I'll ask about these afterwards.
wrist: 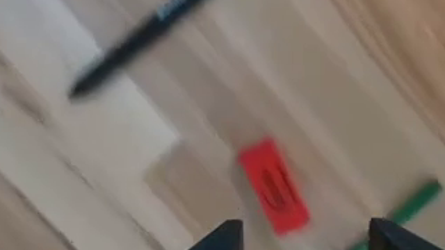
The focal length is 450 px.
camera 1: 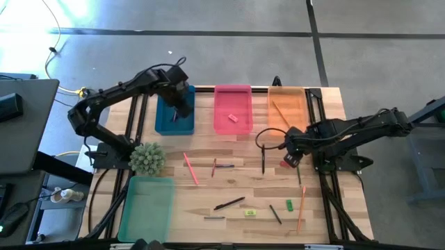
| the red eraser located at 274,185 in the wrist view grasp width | 2.1 cm. |
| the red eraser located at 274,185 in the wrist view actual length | 5.1 cm. |
